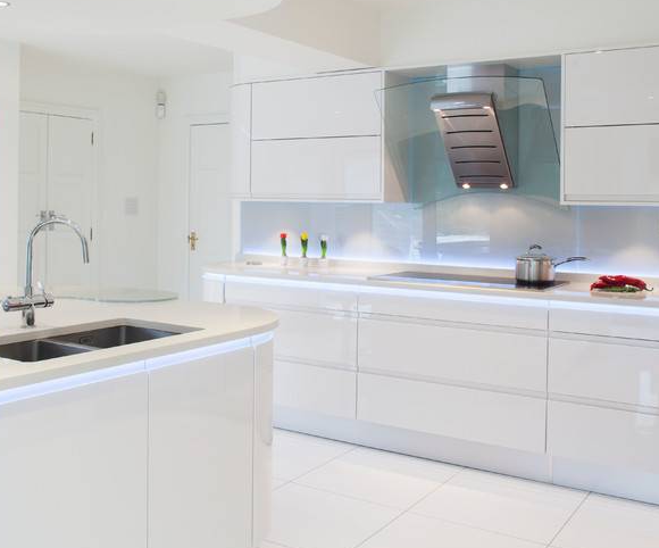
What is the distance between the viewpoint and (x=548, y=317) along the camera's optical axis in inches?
154

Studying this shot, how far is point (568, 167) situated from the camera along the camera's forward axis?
411 centimetres

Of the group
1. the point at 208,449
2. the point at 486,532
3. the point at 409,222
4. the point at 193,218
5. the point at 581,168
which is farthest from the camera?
the point at 193,218

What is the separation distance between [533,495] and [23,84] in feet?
14.9

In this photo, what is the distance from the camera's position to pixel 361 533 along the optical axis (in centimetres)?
330

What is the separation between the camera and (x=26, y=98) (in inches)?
228

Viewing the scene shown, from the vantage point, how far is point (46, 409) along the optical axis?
1.94 meters

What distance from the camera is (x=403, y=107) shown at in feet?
15.4

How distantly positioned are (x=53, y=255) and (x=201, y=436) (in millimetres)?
4086

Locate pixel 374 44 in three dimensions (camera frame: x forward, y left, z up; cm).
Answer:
(472, -26, 137)

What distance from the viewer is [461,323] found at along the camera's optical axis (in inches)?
162

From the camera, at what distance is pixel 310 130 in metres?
4.85

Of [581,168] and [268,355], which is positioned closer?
[268,355]

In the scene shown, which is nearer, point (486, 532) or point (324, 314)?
point (486, 532)

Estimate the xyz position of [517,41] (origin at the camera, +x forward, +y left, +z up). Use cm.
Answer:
(437, -102, 127)

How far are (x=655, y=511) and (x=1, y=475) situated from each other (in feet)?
9.93

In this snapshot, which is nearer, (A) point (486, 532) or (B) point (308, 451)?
(A) point (486, 532)

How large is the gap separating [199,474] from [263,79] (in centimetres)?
315

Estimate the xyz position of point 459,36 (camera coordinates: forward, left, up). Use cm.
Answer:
(455, -73, 135)

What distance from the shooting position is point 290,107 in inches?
194

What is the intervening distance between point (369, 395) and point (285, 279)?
2.75 feet

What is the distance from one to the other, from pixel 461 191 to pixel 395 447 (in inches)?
60.5

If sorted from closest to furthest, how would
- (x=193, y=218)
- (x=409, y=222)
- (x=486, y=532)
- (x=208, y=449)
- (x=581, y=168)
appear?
(x=208, y=449) < (x=486, y=532) < (x=581, y=168) < (x=409, y=222) < (x=193, y=218)
